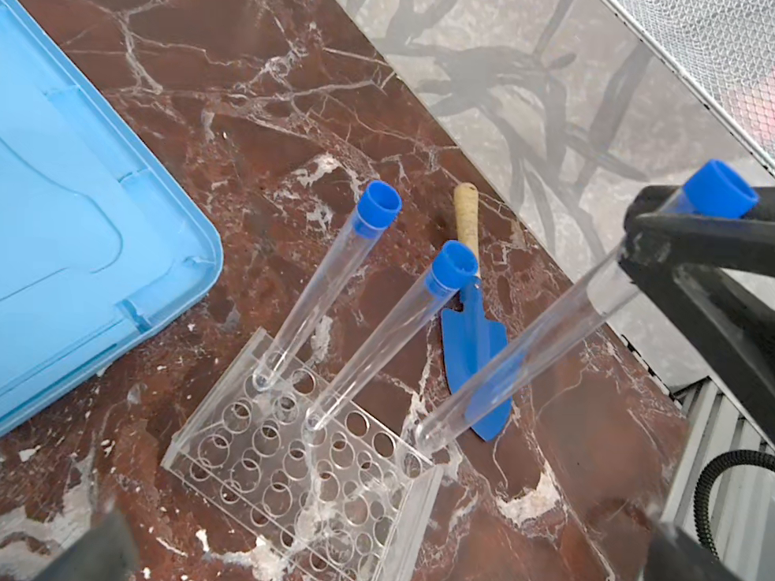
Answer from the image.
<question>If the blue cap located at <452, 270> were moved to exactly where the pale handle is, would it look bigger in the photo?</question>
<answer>no</answer>
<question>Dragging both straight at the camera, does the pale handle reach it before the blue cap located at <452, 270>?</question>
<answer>no</answer>
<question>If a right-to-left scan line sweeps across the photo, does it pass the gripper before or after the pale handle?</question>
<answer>after</answer>
